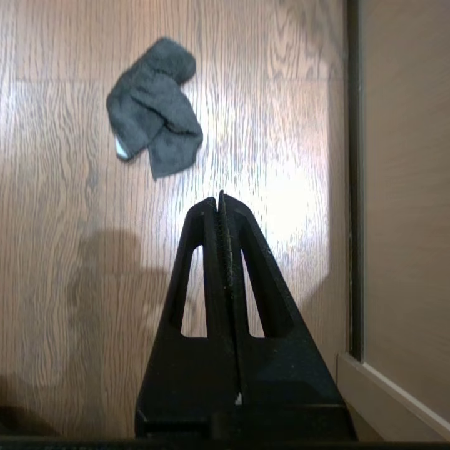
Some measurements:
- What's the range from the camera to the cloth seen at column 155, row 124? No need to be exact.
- About 58 cm
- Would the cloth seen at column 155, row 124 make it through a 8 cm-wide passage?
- No
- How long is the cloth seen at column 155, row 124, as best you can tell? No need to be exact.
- About 19 cm
